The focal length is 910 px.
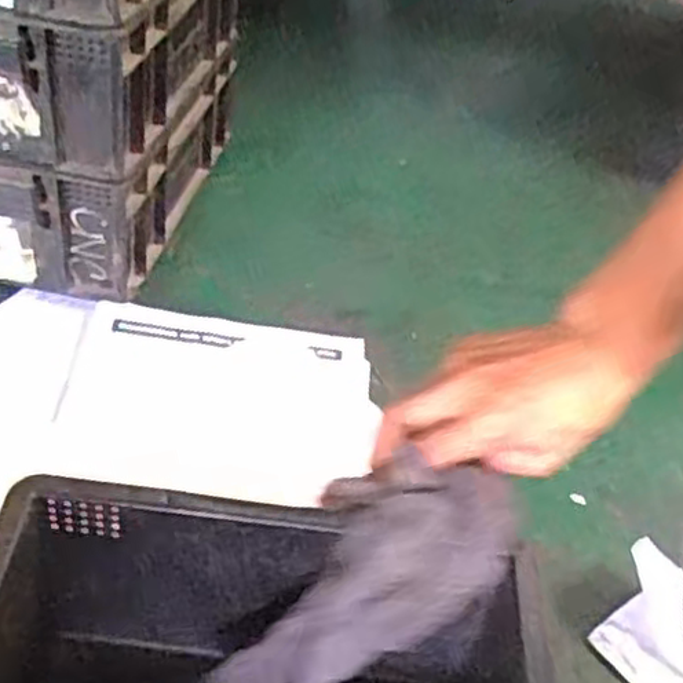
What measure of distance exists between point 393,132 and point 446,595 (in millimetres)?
939

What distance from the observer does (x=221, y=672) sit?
16.59 inches

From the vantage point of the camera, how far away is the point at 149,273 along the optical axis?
2.457 feet

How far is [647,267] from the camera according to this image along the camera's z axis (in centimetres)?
42.0

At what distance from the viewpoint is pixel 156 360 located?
2.245 feet

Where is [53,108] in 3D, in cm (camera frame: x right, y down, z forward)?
(-20.5, -16.3, 63.5)

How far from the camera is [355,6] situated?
4.853ft

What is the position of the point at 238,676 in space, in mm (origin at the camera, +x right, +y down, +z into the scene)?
(-48, 157, 414)

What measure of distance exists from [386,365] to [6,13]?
369 mm

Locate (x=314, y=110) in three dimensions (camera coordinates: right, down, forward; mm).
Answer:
(-37, -281, 1137)

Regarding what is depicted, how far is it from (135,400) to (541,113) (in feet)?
3.437

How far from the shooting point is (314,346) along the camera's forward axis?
720mm

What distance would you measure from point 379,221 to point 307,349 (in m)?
0.264

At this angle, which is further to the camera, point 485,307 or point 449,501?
point 485,307

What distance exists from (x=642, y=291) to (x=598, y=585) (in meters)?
0.230

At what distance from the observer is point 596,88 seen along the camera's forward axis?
5.110 ft

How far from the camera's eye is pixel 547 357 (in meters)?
0.439

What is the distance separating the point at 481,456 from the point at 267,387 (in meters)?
0.289

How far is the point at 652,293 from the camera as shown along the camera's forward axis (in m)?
0.422
